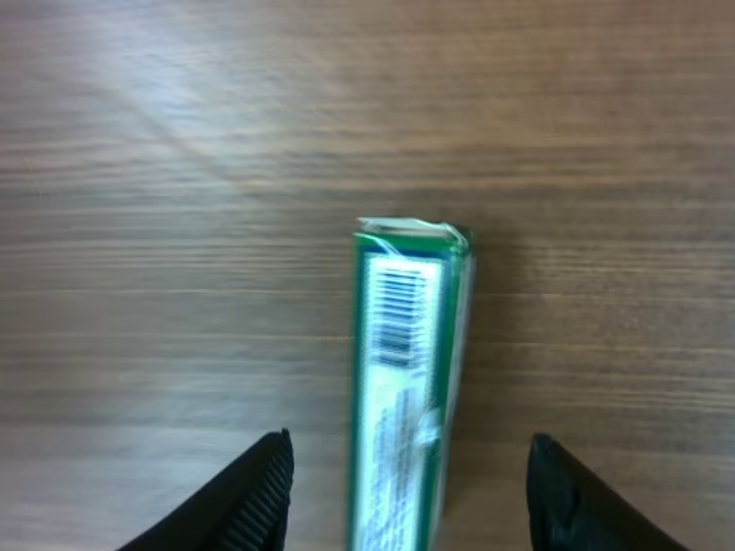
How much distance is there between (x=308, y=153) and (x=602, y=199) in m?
0.09

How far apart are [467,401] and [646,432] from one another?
0.179 feet

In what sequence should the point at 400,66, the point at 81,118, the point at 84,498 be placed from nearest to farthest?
1. the point at 400,66
2. the point at 81,118
3. the point at 84,498

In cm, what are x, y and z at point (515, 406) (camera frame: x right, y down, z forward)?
(4.6, 4.0, 15.0)

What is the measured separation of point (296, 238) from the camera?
153 millimetres

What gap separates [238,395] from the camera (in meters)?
0.17

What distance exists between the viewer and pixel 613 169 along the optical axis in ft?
0.43

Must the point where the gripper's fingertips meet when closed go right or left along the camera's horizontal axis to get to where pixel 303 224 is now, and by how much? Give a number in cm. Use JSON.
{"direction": "left", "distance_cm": 2.7}

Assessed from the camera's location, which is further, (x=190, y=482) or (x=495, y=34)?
(x=190, y=482)

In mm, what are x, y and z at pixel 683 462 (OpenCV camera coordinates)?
(96, 57, 142)

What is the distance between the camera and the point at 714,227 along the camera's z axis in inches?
5.04

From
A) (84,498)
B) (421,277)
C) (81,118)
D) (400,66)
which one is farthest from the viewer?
(84,498)

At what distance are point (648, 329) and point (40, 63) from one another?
19.9 centimetres

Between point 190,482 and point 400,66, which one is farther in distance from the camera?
point 190,482

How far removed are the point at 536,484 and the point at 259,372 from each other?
0.10m

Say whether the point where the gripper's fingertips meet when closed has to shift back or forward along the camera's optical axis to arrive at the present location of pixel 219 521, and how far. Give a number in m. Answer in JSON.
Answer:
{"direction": "back", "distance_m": 0.031}

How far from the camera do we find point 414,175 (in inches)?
5.60

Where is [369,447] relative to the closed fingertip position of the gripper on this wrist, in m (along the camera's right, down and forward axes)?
(-0.007, 0.008, 0.029)

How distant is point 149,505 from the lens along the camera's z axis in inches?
7.29

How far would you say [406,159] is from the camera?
0.14 metres

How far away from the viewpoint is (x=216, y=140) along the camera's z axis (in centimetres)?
15.2

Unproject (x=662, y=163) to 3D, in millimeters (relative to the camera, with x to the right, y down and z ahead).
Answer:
(80, -31, 128)

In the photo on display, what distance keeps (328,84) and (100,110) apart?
7.2 cm

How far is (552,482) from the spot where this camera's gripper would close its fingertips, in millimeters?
28

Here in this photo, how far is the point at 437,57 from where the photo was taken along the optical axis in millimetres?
135

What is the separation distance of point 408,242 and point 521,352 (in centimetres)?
5.9

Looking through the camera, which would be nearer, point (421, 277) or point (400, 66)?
point (421, 277)
